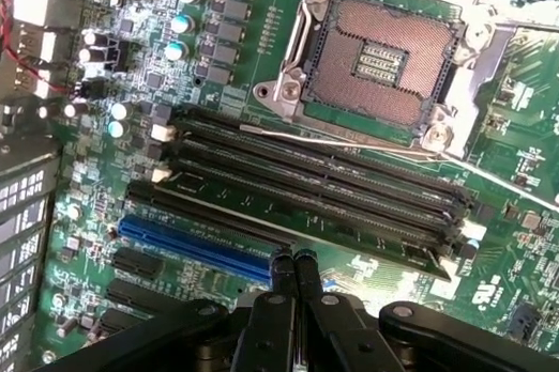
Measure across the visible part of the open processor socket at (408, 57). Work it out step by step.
Actual size: about 8.6 cm
Edges: (291, 34), (493, 75)
Apparent size = sqrt((493 - 291)^2 + (75 - 34)^2) = 206 px
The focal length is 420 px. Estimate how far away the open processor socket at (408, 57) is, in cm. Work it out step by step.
Depth = focal length * actual size / apparent size = 420 * 8.6 / 206 = 17.5 cm
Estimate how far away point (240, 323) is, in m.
0.105
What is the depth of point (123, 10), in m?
0.202
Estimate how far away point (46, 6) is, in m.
0.179
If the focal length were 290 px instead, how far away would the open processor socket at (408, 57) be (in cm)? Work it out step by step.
Depth = focal length * actual size / apparent size = 290 * 8.6 / 206 = 12.1 cm
